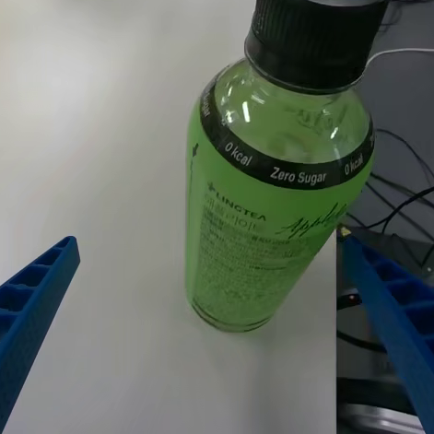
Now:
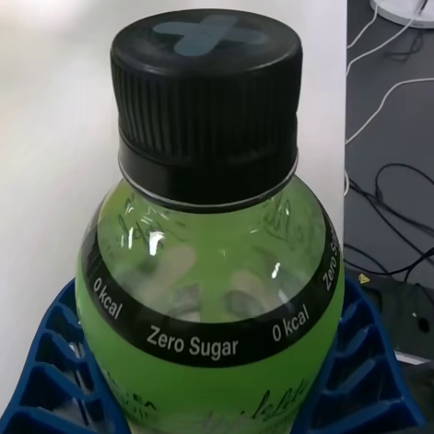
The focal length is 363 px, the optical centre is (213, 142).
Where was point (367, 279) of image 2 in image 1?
[348, 232]
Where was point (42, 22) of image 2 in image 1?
out of view
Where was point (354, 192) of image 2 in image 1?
hidden
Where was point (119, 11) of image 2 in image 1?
out of view
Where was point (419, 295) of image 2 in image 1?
[395, 244]
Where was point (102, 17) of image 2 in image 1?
out of view
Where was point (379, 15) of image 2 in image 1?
out of view
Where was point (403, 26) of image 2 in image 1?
out of view
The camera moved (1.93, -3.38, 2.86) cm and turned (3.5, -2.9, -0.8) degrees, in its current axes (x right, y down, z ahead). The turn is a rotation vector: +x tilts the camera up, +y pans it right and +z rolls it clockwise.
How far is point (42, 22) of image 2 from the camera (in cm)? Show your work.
In image 1: out of view, so can't triangulate
Depth by eye ≈ 48.6 cm
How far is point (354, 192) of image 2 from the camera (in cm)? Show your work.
In image 1: hidden, so can't triangulate
Depth by eye ≈ 122.9 cm
